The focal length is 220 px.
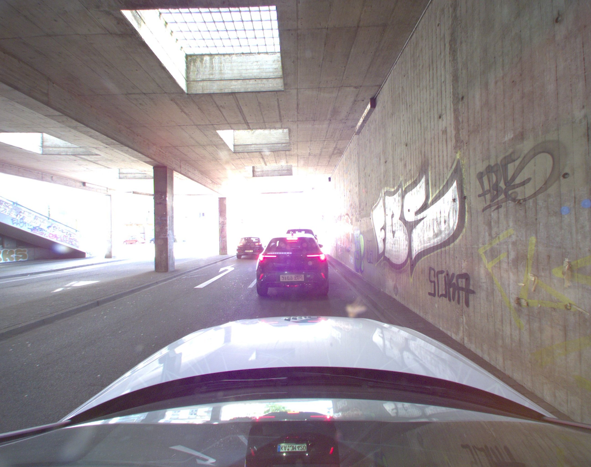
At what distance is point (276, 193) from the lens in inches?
701

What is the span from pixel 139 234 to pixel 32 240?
39829 mm

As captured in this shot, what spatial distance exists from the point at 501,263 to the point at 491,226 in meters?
0.39

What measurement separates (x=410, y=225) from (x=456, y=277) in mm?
1403

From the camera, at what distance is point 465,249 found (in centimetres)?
272

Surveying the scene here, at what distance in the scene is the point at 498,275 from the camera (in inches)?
89.2

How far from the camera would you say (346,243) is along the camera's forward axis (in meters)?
9.54

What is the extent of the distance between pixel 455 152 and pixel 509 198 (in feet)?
3.30

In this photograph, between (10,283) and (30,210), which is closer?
(10,283)

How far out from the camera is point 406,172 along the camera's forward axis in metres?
4.18

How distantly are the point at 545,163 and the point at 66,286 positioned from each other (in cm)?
1065

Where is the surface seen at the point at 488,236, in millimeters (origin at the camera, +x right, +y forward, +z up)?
(2039, 2392, -49)

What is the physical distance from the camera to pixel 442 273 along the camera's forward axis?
3.18 meters

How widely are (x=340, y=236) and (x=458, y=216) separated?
8161mm

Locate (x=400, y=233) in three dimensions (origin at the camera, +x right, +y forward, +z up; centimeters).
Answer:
(203, 447, -3)

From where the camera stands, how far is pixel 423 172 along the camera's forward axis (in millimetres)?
3584

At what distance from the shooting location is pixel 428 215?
348cm

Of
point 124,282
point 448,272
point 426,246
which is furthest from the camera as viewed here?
point 124,282

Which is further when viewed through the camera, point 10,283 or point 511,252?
point 10,283

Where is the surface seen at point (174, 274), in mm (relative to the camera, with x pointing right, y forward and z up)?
(-4593, 8090, -1514)

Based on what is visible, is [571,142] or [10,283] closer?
[571,142]

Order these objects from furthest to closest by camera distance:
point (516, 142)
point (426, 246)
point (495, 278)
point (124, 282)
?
point (124, 282), point (426, 246), point (495, 278), point (516, 142)

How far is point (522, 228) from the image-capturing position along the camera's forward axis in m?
2.03
